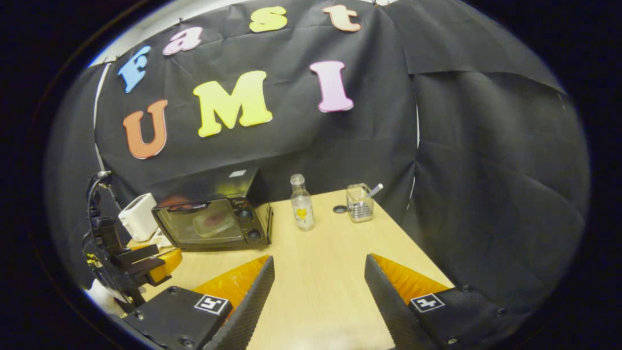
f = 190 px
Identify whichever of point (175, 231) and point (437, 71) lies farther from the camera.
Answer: point (437, 71)
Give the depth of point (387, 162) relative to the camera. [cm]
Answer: 90.5
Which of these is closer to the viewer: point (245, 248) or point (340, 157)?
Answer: point (245, 248)
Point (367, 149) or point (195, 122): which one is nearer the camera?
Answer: point (195, 122)
